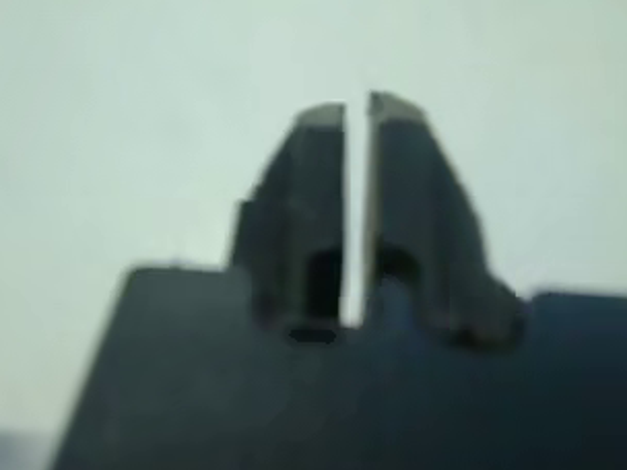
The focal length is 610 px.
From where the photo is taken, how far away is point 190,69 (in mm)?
296

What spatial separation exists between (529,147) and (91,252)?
181 mm

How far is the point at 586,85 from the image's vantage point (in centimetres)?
28.5

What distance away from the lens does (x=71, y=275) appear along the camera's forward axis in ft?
0.717

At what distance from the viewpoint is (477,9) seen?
1.094 feet

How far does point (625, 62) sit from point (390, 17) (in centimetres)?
12.6

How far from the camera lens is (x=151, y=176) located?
9.82 inches

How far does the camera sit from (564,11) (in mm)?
331

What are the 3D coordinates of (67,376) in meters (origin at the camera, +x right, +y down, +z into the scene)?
(-0.074, 0.042, 0.195)

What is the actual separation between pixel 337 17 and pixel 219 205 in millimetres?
148

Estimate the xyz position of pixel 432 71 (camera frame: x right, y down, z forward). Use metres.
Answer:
(0.059, -0.082, 0.295)

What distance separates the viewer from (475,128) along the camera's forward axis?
0.870ft

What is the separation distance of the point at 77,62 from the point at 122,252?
0.128 meters

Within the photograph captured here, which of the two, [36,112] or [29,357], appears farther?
[36,112]

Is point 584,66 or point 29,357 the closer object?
point 29,357

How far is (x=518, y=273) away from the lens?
0.214 meters

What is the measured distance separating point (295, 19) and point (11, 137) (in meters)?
0.154

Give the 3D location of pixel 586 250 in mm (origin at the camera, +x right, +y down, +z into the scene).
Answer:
(101, 6, 220)

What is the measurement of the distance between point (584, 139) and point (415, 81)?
83 mm

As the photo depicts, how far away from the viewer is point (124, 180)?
0.248 metres
